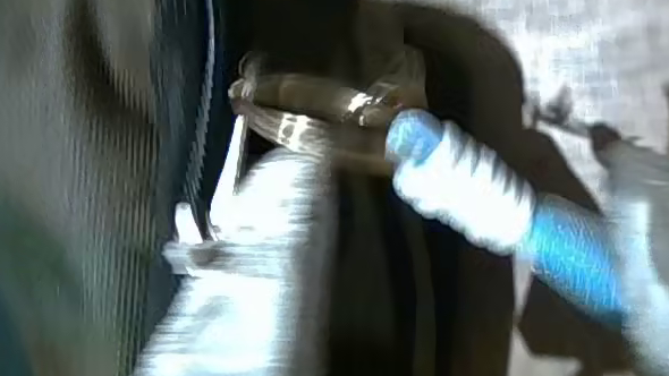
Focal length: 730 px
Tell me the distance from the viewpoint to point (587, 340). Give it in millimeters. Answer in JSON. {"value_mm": 264}
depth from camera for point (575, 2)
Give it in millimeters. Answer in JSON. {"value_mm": 264}
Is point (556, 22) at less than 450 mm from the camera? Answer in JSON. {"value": true}
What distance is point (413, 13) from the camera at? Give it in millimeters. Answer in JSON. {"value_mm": 283}
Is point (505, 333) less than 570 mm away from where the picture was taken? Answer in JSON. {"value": true}
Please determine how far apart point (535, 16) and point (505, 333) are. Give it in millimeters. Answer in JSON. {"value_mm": 120}
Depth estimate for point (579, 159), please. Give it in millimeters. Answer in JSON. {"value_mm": 266}
